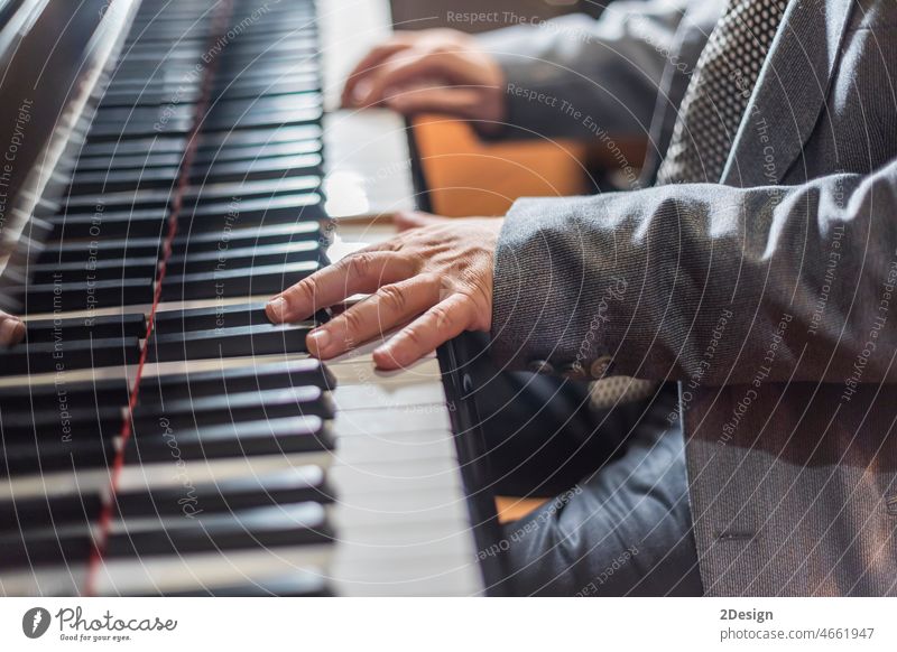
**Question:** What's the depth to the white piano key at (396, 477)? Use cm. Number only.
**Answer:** 46.6

